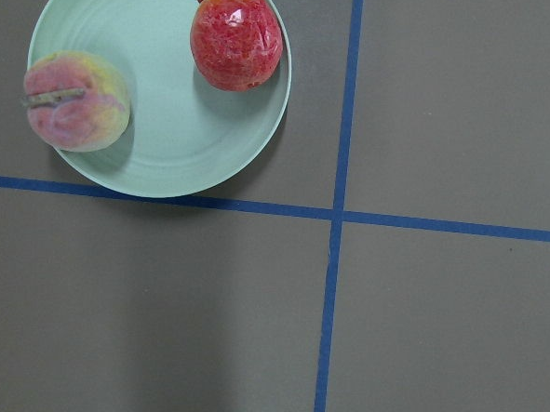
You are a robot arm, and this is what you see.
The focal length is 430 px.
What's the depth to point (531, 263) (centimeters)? 40.2 centimeters.
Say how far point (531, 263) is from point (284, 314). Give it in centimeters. 23.8 centimeters.
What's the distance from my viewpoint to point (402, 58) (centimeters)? 40.9 centimeters.
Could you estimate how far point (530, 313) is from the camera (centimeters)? 40.0 centimeters.
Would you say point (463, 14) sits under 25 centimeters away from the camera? No.
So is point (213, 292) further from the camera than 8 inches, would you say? Yes.
